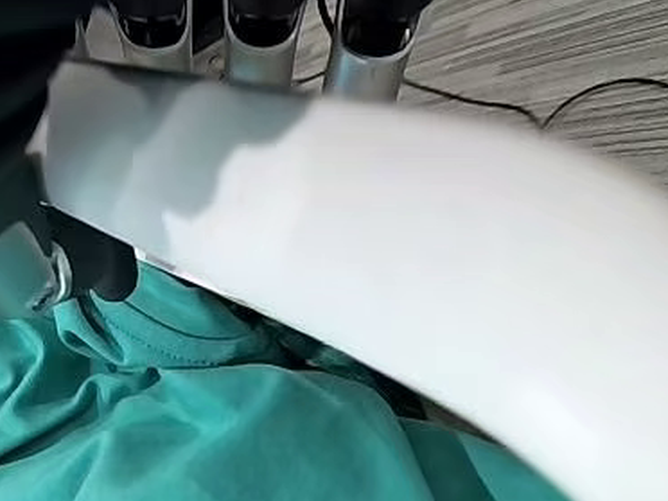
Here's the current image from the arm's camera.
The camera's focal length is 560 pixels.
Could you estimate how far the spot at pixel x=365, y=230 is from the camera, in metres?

0.071 metres

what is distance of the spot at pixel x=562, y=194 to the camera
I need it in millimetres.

67 millimetres

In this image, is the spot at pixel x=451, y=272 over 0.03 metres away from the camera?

yep

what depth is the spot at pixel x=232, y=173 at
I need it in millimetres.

76 millimetres

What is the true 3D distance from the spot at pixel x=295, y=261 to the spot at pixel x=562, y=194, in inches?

1.2 inches

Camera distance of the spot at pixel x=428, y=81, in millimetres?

1158 millimetres

